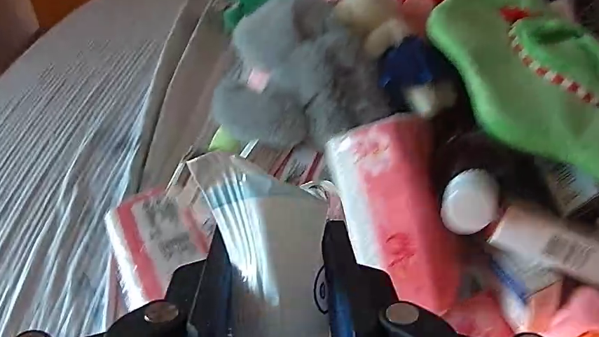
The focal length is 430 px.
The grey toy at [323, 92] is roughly 115 mm across.
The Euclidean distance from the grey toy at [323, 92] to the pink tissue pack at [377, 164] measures 64 mm.
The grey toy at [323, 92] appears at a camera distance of 267 mm.
